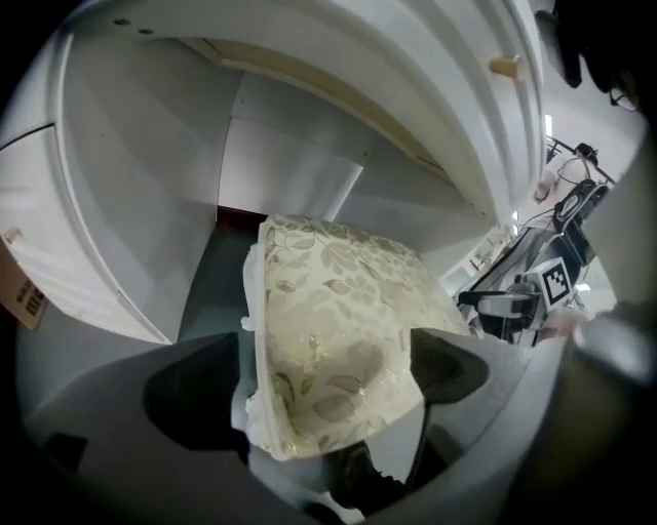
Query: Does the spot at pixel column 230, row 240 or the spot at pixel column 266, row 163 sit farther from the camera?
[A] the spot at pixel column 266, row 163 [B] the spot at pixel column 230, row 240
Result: [B] the spot at pixel column 230, row 240
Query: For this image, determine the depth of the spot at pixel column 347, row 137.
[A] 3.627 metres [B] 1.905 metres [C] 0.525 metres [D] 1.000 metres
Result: [C] 0.525 metres
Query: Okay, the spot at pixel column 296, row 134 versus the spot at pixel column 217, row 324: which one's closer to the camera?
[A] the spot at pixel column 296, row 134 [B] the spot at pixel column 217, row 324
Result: [B] the spot at pixel column 217, row 324
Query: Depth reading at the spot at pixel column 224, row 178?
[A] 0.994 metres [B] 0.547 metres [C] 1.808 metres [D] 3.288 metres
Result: [B] 0.547 metres
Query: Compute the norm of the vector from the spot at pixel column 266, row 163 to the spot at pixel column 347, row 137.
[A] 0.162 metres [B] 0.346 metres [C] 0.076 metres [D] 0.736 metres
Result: [B] 0.346 metres
